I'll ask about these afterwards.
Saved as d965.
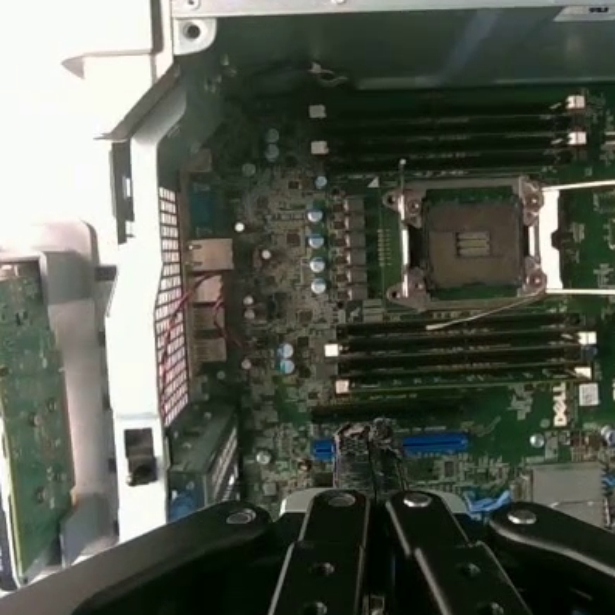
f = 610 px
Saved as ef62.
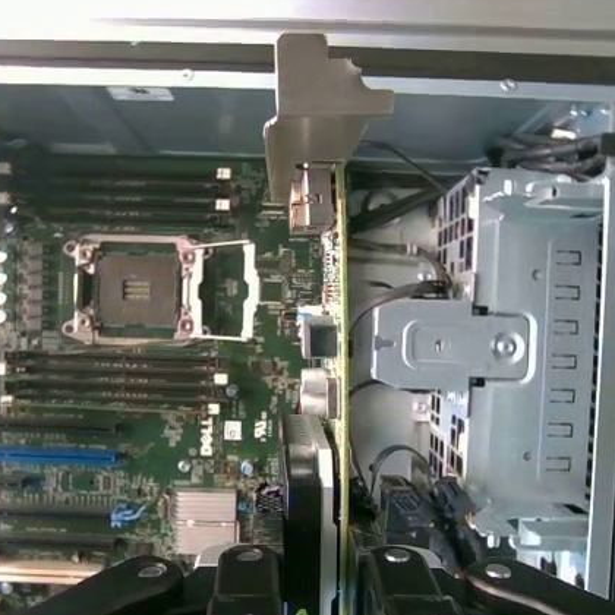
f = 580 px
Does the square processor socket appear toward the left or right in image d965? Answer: right
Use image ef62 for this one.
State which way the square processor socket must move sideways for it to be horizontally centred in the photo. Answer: right
